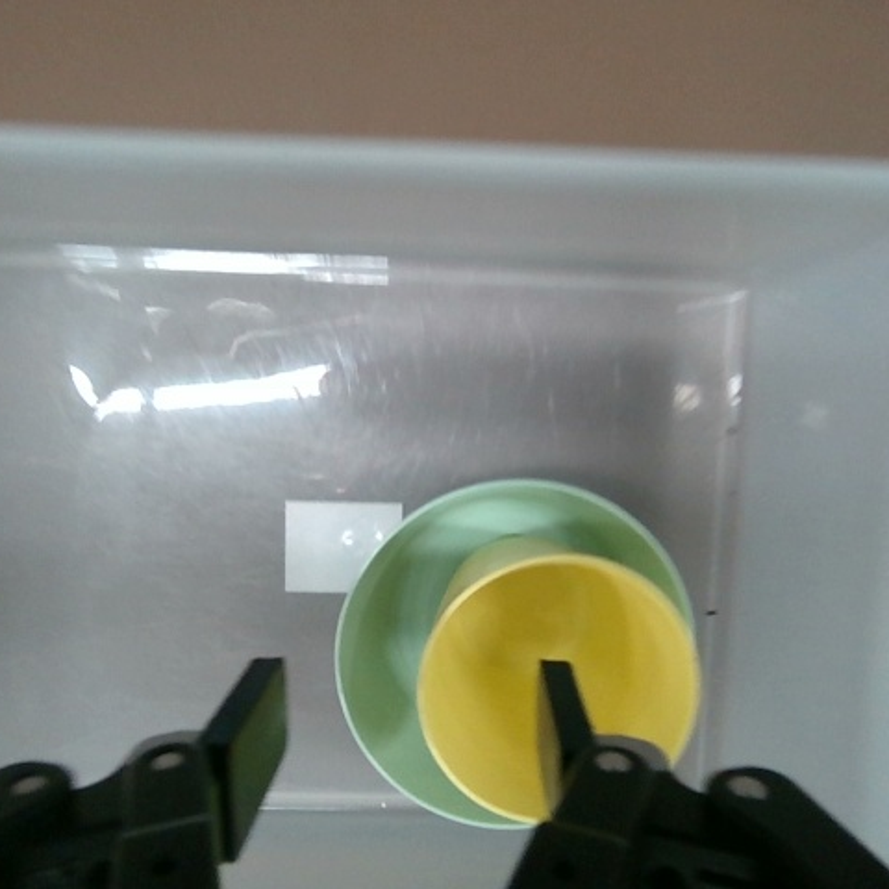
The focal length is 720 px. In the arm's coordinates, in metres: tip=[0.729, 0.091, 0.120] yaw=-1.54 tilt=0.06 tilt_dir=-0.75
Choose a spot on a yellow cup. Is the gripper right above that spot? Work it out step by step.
Yellow cup: pixel (532, 601)
Going straight down, the gripper lands at: (411, 669)
Gap right in the image ~ 0.042 m
Gap up in the image ~ 0.005 m
Image right, in the arm's axes = (cos(yaw), sin(yaw)) = (cos(-1.54), sin(-1.54)) = (0.031, -1.000)
Image up, in the arm's axes = (-sin(yaw), cos(yaw)) = (1.000, 0.031)
Move = gap right * image right + gap up * image up = 0.042 * (0.031, -1.000) + 0.005 * (1.000, 0.031) = (0.006, -0.042) m
New position = tip + move = (0.729, 0.091) + (0.006, -0.042) = (0.735, 0.049) m
Distance to move = sqrt(0.006**2 + (-0.042)**2) = 0.042 m
Lined up (within 0.02 m)? 0.042 >= 0.02, so no
